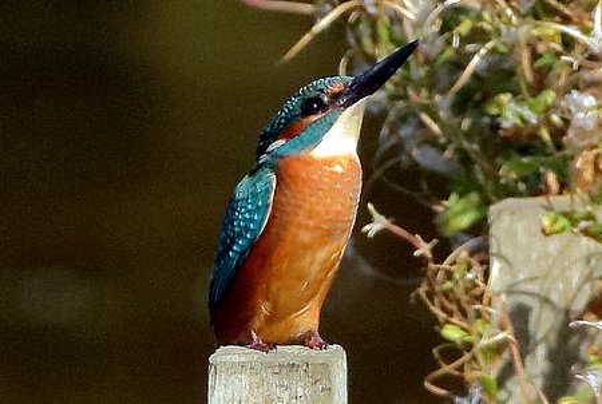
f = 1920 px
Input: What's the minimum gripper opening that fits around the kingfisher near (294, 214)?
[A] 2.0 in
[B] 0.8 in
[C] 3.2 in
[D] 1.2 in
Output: A
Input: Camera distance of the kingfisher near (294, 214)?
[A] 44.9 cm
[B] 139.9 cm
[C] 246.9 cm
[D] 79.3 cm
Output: D
